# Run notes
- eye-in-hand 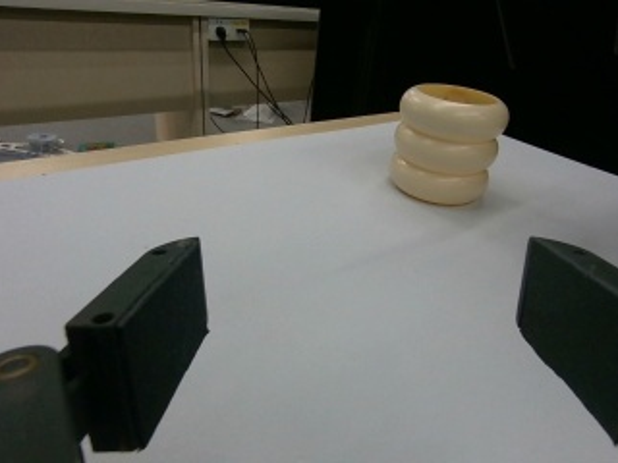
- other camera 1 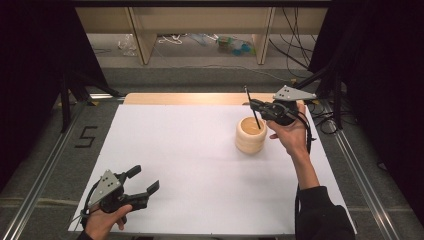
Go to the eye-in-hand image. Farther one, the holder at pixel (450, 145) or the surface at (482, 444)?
holder at pixel (450, 145)
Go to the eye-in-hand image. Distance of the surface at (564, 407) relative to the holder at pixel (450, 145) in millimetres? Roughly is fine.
233
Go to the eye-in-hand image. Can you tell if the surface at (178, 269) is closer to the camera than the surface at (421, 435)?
yes
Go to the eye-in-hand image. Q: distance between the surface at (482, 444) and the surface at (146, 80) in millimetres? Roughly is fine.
1213
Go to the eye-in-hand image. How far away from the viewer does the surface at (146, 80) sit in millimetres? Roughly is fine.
1156
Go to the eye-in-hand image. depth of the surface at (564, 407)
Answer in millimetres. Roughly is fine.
210
